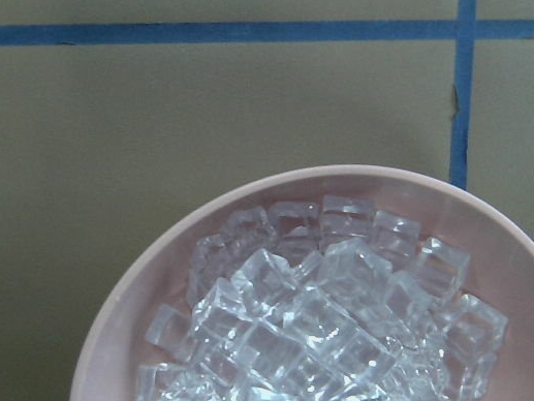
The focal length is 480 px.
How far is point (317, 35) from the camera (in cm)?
25.3
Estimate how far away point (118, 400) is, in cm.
21.8
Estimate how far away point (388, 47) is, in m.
0.256
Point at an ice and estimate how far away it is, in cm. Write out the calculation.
Pixel: (393, 234)
Endpoints: (369, 233), (415, 248)
Span in the image = sqrt((415 - 369)**2 + (248 - 233)**2) = 48 px
Actual span ~ 2.1 cm
Distance = focal length * actual span / span in the image = 480 * 2.1 / 48 = 21.0 cm
